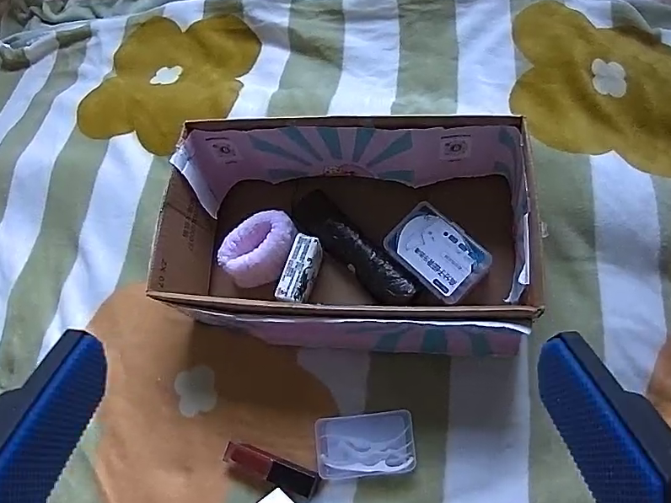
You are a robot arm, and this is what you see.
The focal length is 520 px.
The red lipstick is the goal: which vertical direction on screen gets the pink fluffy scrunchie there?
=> down
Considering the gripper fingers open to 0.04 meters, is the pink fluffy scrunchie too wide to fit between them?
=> yes
